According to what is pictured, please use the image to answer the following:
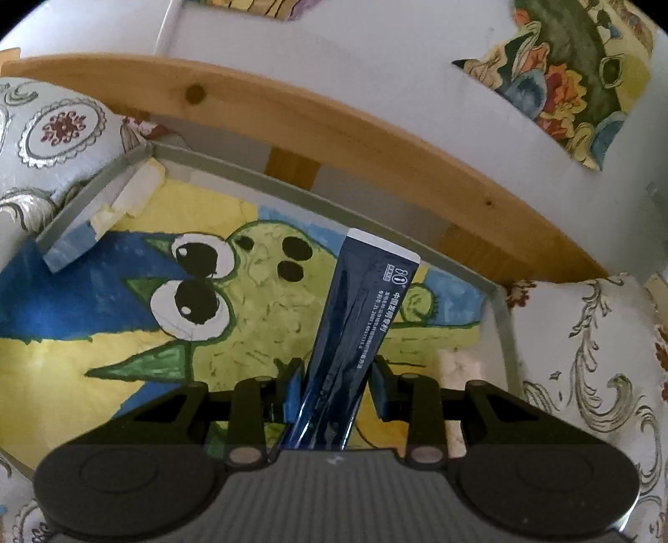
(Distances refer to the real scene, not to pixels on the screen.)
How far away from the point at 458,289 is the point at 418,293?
1.80 inches

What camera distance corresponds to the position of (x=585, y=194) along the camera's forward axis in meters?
0.304

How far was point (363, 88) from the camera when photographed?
266 mm

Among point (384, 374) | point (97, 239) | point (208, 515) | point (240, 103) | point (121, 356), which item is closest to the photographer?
point (208, 515)

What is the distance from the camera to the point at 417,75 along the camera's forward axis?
25.2 cm

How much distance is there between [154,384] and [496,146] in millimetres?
385

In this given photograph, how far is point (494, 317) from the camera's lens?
0.862 feet

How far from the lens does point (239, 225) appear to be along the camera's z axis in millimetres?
236

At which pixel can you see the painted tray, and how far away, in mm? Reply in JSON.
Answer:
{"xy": [501, 318], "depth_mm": 258}

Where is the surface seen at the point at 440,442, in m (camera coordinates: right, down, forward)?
(0.025, 0.036, 0.064)

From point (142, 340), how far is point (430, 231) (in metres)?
0.260

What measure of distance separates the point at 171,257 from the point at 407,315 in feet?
0.619

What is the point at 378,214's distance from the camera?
281mm

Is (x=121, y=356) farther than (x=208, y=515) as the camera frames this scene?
Yes

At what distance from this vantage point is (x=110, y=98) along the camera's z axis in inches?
7.77

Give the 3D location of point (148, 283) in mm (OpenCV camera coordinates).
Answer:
(-127, -4, 181)

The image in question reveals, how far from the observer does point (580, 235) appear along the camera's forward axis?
0.342 m

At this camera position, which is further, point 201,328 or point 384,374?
point 201,328

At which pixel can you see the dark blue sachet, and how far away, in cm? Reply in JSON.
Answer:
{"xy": [359, 326], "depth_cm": 12.3}
